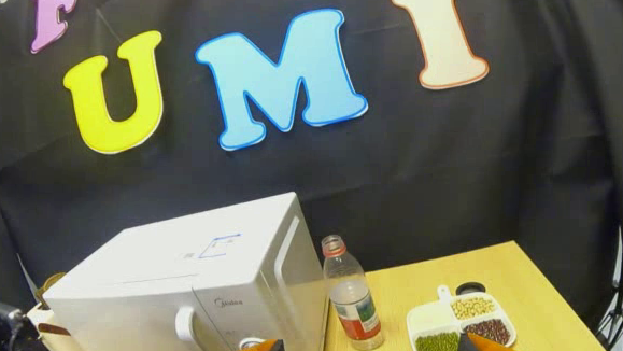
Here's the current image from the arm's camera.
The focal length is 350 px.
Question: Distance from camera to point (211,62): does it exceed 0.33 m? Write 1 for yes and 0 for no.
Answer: 1

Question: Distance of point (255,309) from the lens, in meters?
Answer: 0.349 m

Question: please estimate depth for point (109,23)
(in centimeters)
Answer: 75.4 cm

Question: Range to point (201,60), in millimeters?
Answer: 756 mm

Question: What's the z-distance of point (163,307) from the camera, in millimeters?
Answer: 365 mm

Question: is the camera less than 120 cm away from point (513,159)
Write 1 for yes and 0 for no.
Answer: 1

